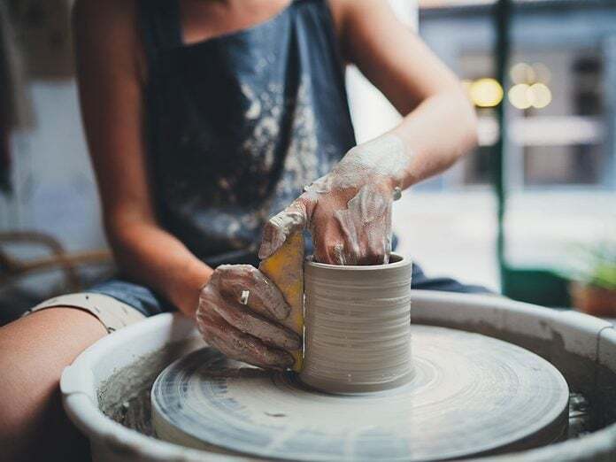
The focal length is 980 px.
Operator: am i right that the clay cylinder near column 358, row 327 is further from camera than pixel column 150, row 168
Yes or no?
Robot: No
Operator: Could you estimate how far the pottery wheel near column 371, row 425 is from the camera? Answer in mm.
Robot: 744 mm
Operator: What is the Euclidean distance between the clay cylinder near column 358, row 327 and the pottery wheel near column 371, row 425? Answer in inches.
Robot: 3.4 in
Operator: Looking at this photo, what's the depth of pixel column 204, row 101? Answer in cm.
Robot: 109.9 cm
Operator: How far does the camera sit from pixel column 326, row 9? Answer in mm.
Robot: 1127 mm
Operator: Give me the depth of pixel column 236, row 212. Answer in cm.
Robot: 107.2 cm
